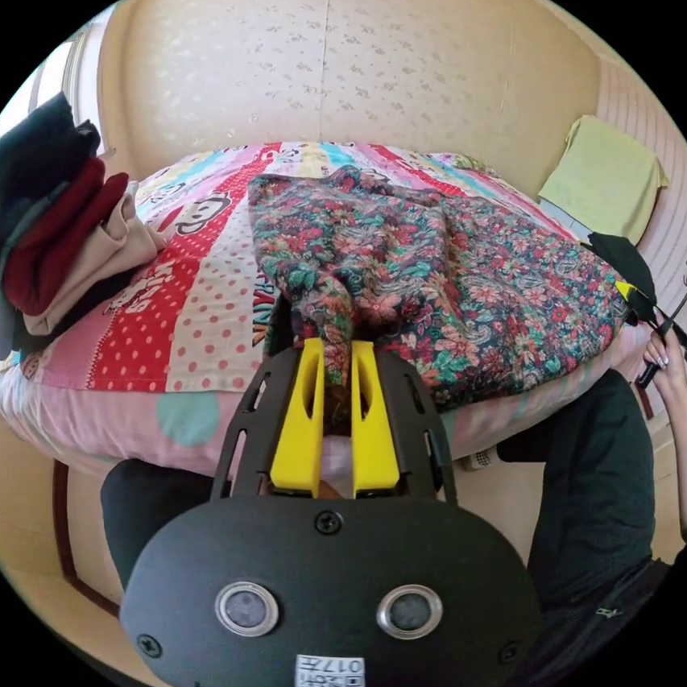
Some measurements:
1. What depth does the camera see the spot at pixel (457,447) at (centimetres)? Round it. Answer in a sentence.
From where the picture was taken, the spot at pixel (457,447) is about 21 centimetres away.
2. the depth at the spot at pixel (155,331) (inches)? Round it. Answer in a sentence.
Measured from the camera, the spot at pixel (155,331) is 8 inches away.
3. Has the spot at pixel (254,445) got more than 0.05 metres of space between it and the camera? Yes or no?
yes
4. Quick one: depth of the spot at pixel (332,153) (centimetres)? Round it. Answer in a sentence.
The distance between the lens and the spot at pixel (332,153) is 90 centimetres.
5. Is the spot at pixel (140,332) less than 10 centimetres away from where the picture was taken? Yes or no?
no
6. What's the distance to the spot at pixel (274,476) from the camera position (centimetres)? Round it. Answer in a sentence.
The camera sees the spot at pixel (274,476) at a depth of 6 centimetres.
